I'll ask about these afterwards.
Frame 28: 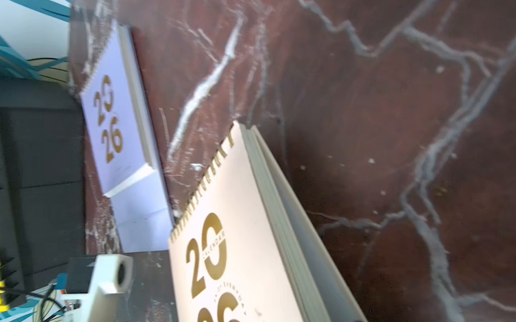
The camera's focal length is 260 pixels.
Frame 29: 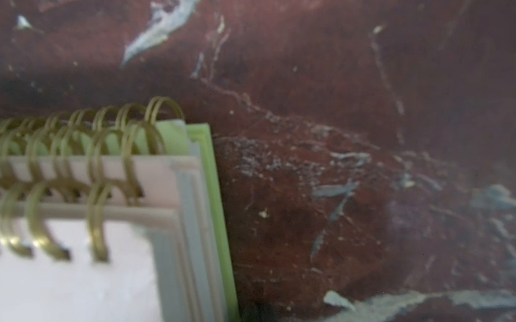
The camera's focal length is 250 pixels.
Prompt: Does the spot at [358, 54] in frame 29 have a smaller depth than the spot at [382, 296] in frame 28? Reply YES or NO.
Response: YES

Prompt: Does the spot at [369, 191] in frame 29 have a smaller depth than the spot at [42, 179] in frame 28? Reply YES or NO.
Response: YES

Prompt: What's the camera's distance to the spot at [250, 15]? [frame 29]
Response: 6.6 centimetres

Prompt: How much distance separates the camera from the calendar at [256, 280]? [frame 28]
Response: 11.7 centimetres

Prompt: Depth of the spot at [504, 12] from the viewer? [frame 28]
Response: 9.2 centimetres

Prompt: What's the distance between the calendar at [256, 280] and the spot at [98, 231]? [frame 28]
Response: 41.5 centimetres

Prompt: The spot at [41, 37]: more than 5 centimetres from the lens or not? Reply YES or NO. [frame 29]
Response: YES

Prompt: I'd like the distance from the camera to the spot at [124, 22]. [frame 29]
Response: 7.3 centimetres

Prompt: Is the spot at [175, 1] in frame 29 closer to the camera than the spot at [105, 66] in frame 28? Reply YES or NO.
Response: YES

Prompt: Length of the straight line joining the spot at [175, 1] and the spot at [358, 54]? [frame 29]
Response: 5.0 centimetres

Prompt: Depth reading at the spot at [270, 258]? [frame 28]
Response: 10.9 centimetres

